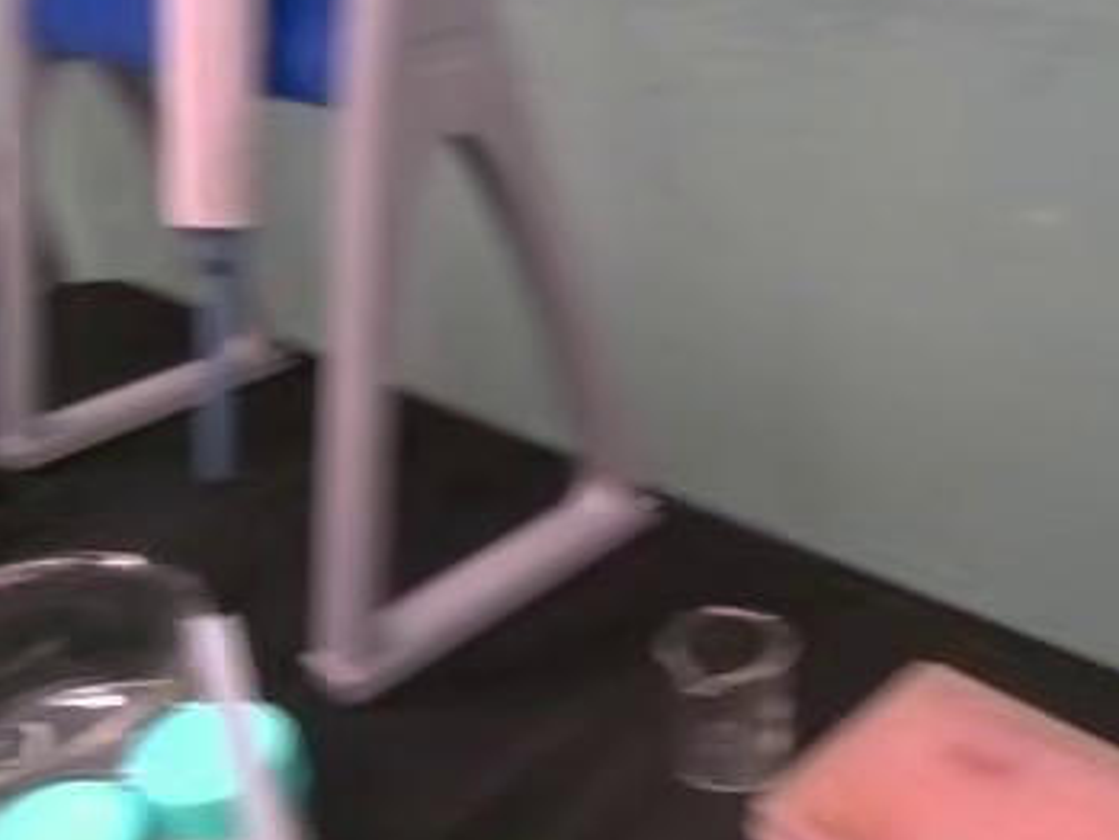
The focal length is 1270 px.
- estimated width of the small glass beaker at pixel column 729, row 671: 4.1 centimeters
